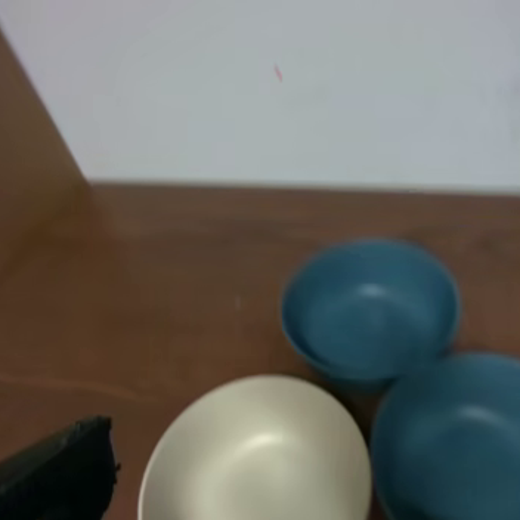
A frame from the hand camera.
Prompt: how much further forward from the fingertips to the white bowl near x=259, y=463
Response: Roughly 22.6cm

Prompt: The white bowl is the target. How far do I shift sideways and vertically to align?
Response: Left by 6.4cm and down by 26.2cm

